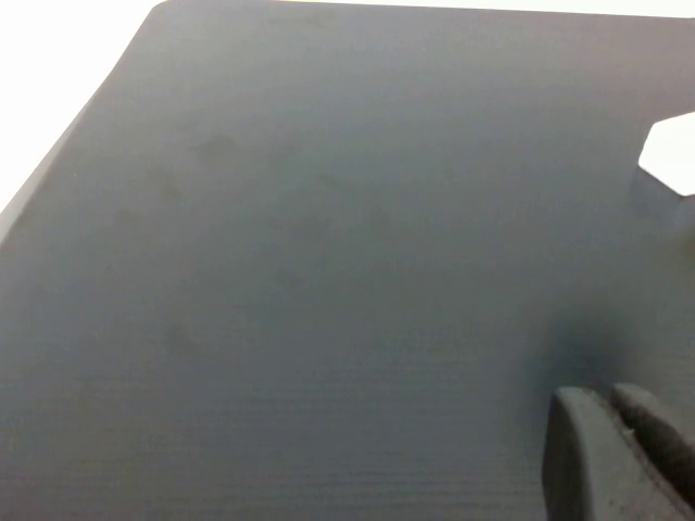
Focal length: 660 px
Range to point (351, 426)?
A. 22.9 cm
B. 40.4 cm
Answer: A
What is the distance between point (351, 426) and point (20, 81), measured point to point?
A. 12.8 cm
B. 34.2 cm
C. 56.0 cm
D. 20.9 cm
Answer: B
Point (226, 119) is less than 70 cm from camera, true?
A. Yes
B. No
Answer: A
